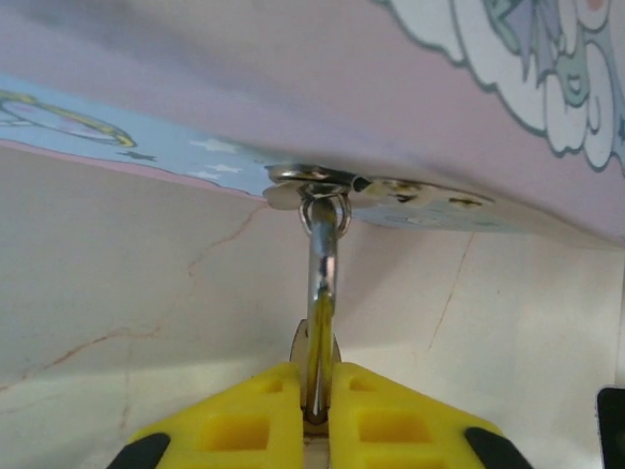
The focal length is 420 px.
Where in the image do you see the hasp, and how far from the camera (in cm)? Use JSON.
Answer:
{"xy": [313, 177], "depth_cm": 6.2}

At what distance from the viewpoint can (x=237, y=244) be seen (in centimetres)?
11.0

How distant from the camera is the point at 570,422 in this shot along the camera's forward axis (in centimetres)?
31.5

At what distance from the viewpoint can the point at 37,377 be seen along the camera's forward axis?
82 mm

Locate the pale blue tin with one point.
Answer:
(288,70)

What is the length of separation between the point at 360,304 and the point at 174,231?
71 millimetres

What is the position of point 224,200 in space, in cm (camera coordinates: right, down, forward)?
(-2.2, -0.9, 10.7)

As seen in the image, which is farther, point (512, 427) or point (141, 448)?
point (512, 427)

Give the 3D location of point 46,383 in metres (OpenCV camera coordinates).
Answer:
(-0.053, 0.030, 0.083)

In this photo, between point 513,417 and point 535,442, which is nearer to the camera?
point 513,417

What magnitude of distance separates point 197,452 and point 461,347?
160 millimetres

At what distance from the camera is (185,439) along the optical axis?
0.064m

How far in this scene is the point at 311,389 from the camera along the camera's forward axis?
78 millimetres

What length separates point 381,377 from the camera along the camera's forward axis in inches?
3.26

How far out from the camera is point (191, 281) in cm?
10.2

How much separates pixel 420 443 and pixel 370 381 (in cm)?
1.7

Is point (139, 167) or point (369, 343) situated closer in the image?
point (139, 167)

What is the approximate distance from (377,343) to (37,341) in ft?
0.348

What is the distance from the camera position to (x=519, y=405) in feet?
0.805
